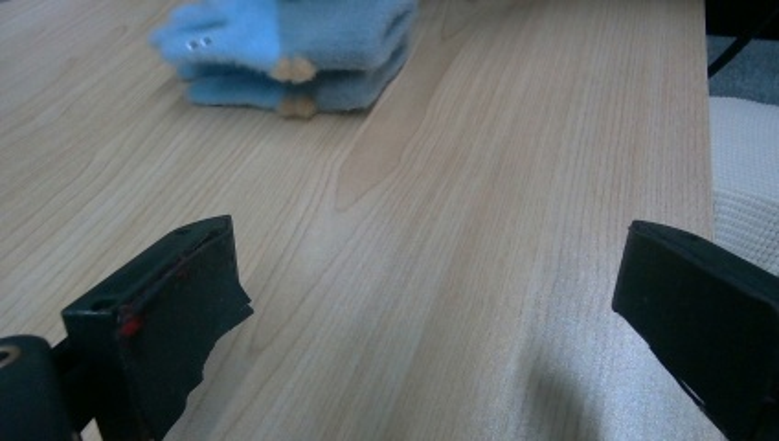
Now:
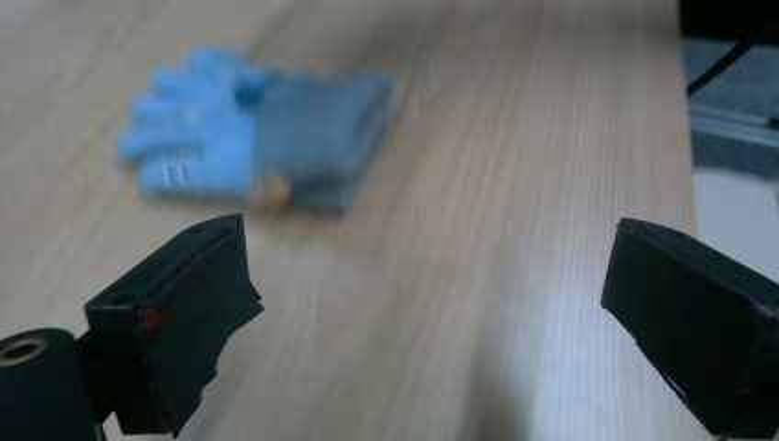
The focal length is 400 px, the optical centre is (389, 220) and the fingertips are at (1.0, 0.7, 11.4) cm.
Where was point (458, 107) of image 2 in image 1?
[476, 37]
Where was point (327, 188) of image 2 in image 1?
[352, 80]
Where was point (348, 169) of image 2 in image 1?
[375, 62]
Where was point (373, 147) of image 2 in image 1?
[398, 52]
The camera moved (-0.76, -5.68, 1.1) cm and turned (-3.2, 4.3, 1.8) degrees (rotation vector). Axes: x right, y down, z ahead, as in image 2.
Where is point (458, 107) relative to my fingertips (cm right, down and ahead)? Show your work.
In image 1: (476, 37)
Lens distortion: small
Without the rotation = (476, 37) rotated by (3.2, -4.3, -1.8) degrees = (441, 10)
Disparity in y = 10 - 107 = -97 px
Pixels from centre = 10 - 220 = -210 px
Depth = (focal length × move down - pixels from centre × move ahead) / disparity = (400 × (-5.68) - (-210) × 1.1) / (-97) = (-2272 - (-231)) / (-97) = -2041 / (-97) = 21.0 cm
Right of the camera = (x - centre x) × depth / focal length = (458 - 389) × 21.0 / 400 = 3.6 cm
Down from the camera = (y - centre y) × depth / focal length = (107 - 220) × 21.0 / 400 = -5.9 cm
From the fingertips = (right, down, depth) - fingertips = (3.6, -5.9, 21.0) - (1.0, 0.7, 11.4) = (2.6, -6.6, 9.6) cm
Is that point where the fingertips would close? no
